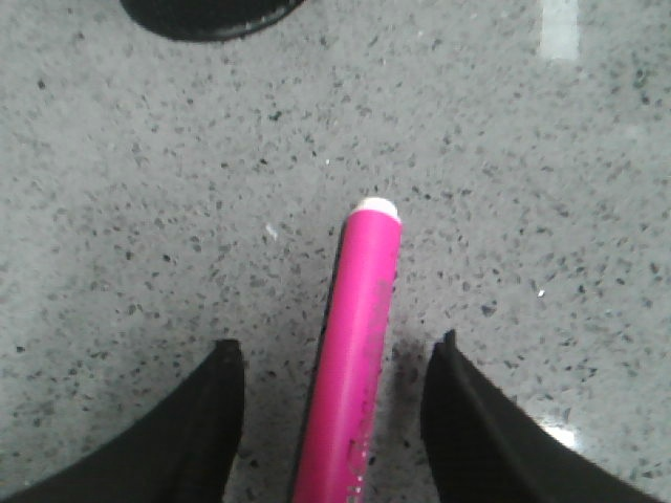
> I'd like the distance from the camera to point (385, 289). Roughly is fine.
14 cm
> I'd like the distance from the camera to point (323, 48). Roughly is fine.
19 cm
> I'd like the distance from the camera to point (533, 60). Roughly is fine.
18 cm
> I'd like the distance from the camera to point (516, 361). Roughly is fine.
14 cm
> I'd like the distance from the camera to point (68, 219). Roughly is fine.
16 cm
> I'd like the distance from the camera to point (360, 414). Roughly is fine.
12 cm
